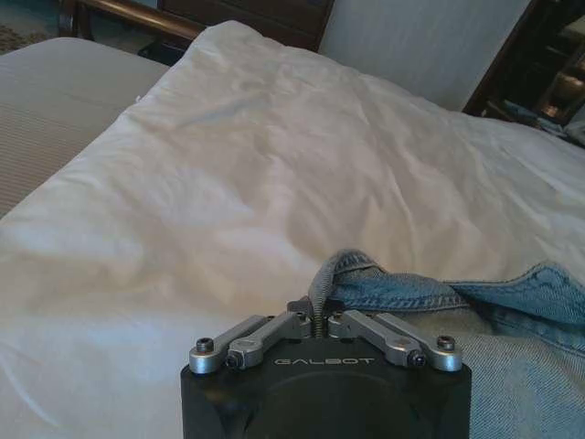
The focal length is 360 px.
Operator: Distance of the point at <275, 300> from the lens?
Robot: about 348 mm
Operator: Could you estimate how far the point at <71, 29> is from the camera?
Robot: about 1197 mm
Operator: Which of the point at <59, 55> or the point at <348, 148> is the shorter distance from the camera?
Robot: the point at <348, 148>
